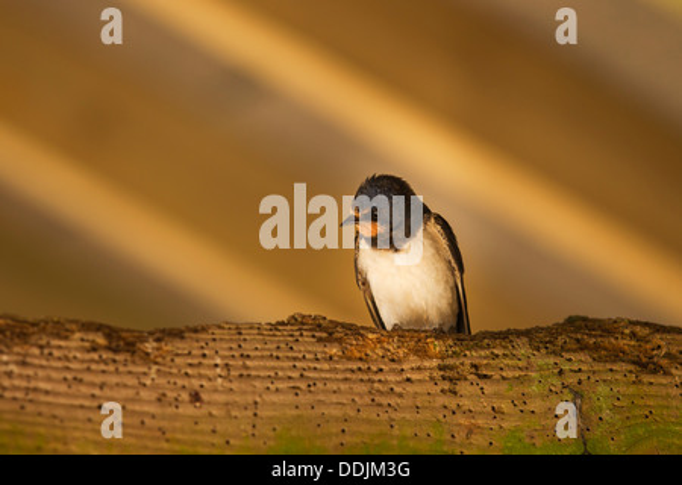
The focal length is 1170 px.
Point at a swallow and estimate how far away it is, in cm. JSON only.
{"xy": [406, 281], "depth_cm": 71.7}
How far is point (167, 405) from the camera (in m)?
0.474
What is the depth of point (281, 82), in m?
0.772
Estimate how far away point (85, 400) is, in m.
0.469
